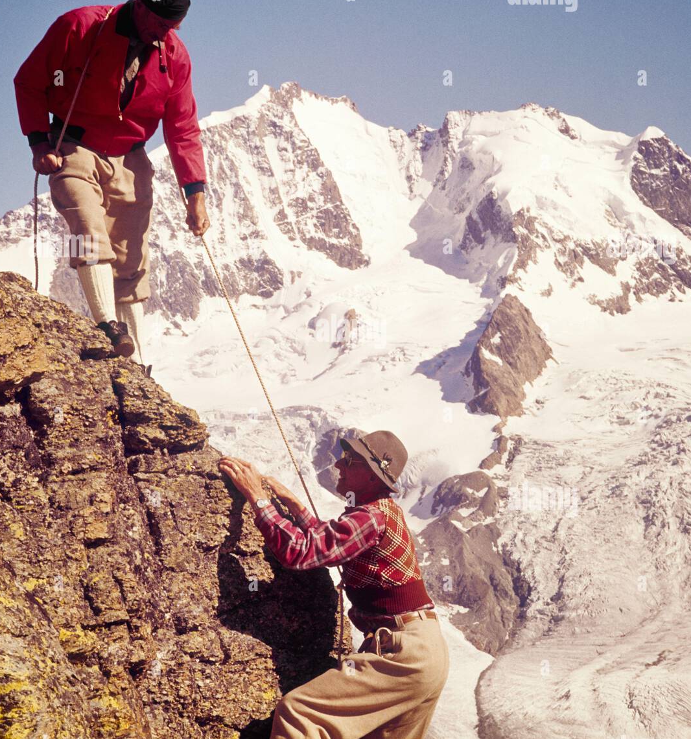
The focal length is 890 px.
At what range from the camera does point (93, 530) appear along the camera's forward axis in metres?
6.46

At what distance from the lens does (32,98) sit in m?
7.74

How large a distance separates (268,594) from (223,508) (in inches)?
30.6

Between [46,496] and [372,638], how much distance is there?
256cm

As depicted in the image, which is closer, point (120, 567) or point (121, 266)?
point (120, 567)

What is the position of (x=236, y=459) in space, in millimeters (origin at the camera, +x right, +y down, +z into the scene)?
(-901, 746, 7419)

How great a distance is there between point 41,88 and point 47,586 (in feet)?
14.2

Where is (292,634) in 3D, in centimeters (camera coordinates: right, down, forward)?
(-42, 209, 706)

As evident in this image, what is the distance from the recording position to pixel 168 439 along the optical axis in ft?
24.8

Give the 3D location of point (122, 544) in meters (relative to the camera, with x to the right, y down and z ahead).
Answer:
(-1.64, 1.29, 6.56)

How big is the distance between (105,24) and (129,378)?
3.01m

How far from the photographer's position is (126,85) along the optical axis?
7.86 m

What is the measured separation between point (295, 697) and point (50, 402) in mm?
2872

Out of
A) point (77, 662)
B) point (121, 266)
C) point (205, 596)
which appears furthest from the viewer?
point (121, 266)

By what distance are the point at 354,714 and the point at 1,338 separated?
368 centimetres

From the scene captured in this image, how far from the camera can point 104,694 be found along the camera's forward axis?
5.66 m

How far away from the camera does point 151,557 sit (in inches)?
268

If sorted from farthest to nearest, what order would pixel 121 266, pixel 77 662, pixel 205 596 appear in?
pixel 121 266, pixel 205 596, pixel 77 662

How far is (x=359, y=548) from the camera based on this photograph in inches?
246

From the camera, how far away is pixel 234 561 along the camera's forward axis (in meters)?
7.12

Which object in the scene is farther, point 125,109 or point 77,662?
point 125,109

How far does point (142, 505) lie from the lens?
708 cm
